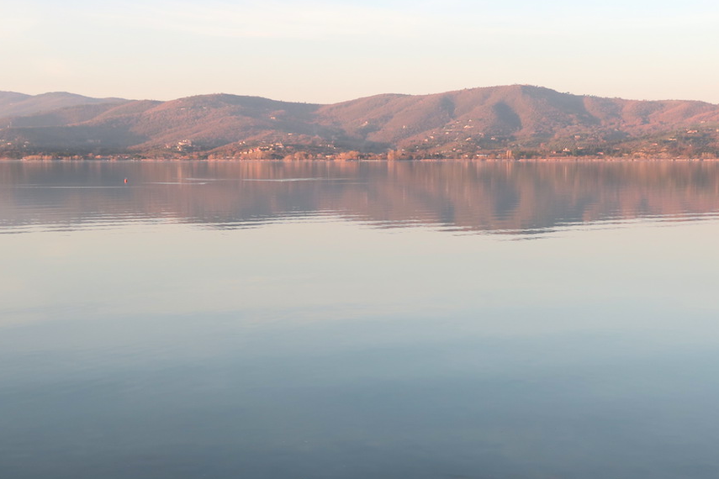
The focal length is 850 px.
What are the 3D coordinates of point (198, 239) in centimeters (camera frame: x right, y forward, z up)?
(-734, 3878, 2)

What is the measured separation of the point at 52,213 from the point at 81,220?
247 inches

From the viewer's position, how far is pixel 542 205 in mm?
60418

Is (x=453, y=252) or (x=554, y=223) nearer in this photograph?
(x=453, y=252)

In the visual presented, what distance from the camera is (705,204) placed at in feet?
200

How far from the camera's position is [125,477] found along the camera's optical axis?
433 inches

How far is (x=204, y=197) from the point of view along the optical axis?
71.3 metres

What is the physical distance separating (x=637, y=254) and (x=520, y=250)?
4501 millimetres

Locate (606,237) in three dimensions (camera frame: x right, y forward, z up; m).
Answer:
(11.37, 38.88, 0.10)

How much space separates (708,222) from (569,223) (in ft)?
25.4

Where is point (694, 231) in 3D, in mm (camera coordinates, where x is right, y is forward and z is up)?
(16421, 41423, 393)

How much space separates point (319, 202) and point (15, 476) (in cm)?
5301

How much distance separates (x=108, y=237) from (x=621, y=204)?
122 feet

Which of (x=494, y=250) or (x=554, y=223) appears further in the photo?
(x=554, y=223)

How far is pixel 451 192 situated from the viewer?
76499 millimetres

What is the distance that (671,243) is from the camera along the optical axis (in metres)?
36.6

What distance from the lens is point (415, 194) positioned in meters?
74.1

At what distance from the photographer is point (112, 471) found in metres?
11.2

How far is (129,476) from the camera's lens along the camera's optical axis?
1105 cm

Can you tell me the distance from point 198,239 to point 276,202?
2678 cm
